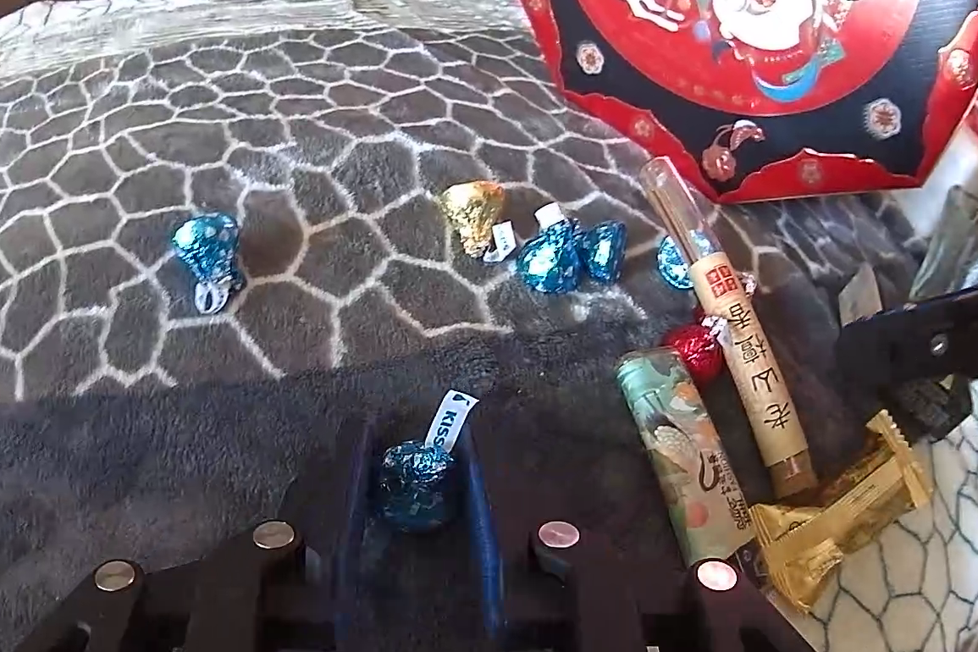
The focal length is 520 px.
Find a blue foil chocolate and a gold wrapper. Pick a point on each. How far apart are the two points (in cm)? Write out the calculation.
Blue foil chocolate: pixel (417, 491), depth: about 10.4 cm
Gold wrapper: pixel (474, 204), depth: about 16.8 cm
Difference in the image plane: about 7.4 cm
Depth difference = 16.8 - 10.4 = 6.4 cm
Distance = sqrt(difference in the image plane^2 + depth difference^2) = sqrt(7.4^2 + 6.4^2) = 9.8 cm
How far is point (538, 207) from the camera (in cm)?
19.4
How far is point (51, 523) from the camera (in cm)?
10.0
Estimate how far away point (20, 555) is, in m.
0.092
